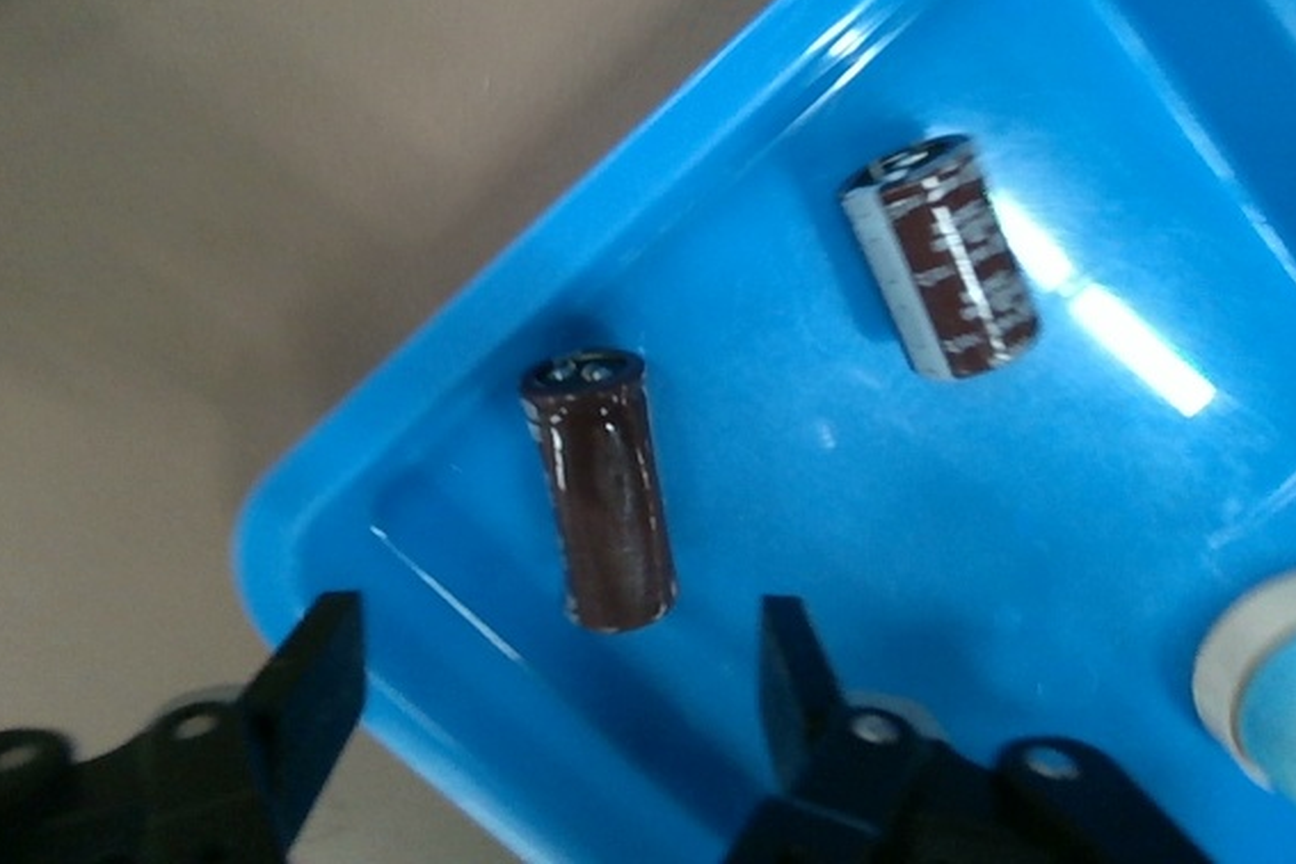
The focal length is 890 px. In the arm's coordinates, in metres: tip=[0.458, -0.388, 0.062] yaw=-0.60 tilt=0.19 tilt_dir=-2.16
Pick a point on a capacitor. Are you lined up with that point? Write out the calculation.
Capacitor: pixel (600, 490)
Spot straight below the gripper: (569, 547)
Error right in the image ≈ 0.007 m
Error up in the image ≈ 0.015 m
Image right, in the arm's axes = (cos(yaw), sin(yaw)) = (cos(-0.60), sin(-0.60)) = (0.825, -0.565)
Image up, in the arm's axes = (-sin(yaw), cos(yaw)) = (0.565, 0.825)
Move = error right · image right + error up · image up = 0.007 · (0.825, -0.565) + 0.015 · (0.565, 0.825) = (0.014, 0.008) m
Goal = tip + move = (0.458, -0.388) + (0.014, 0.008) = (0.472, -0.380) m
Length of the move = √(0.014² + 0.008²) = 0.016 m
Lined up (within 0.02 m)? 0.016 < 0.02, so yes
